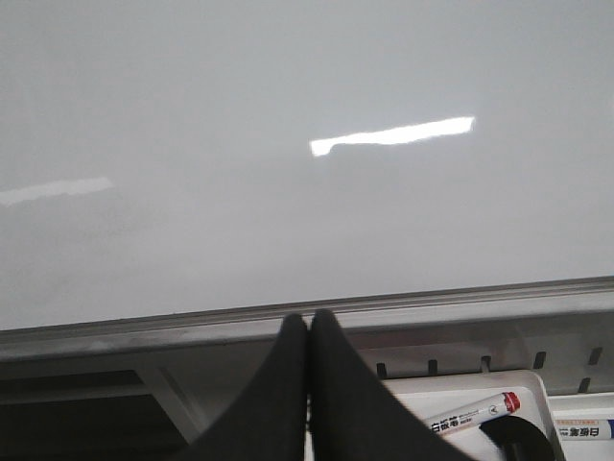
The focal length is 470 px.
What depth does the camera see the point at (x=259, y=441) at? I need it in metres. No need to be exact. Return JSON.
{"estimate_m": 0.06}

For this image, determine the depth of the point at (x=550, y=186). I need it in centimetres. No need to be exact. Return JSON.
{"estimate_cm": 26}

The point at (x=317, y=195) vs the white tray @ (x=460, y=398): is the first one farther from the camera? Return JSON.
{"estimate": false}

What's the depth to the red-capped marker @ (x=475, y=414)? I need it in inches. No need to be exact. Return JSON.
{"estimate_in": 15}

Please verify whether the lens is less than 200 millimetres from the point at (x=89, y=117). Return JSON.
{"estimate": false}

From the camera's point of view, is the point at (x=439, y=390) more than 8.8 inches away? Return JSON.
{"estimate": true}

